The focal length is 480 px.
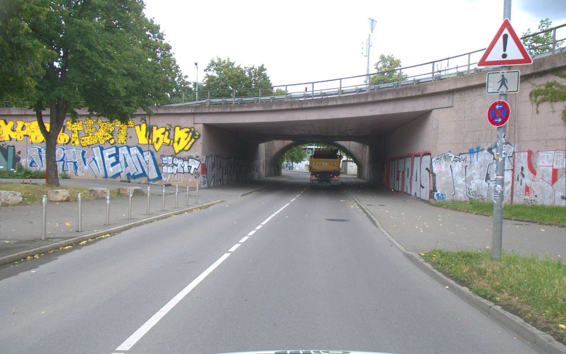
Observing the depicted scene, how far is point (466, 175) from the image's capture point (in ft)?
70.2

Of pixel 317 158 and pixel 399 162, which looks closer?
pixel 399 162

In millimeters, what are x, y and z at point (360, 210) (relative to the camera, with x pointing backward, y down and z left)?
(-20055, 1459, -3083)

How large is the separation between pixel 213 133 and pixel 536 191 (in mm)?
24253

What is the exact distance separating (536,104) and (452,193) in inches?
217

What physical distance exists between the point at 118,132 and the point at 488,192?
87.3ft

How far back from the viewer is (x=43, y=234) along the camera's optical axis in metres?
11.0

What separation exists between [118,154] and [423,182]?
890 inches

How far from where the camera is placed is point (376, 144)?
51.7m

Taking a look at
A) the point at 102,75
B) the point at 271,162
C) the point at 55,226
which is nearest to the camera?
the point at 55,226

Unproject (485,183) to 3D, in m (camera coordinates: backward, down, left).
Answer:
(-20.85, 0.40, -8.67)

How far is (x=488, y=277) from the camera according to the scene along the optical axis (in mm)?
6560

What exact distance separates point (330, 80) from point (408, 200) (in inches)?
331

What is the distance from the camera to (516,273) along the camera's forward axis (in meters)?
6.47

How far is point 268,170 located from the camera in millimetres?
71227

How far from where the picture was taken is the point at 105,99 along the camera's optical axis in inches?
858

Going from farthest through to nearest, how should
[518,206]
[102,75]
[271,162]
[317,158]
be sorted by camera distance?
[271,162] → [317,158] → [102,75] → [518,206]

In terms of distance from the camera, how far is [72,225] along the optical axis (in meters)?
12.5

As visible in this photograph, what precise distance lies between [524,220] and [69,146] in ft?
107

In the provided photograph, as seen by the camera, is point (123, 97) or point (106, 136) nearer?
point (123, 97)

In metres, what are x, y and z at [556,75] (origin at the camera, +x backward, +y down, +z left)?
(-17.85, -3.51, -10.09)

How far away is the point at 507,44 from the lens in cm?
776
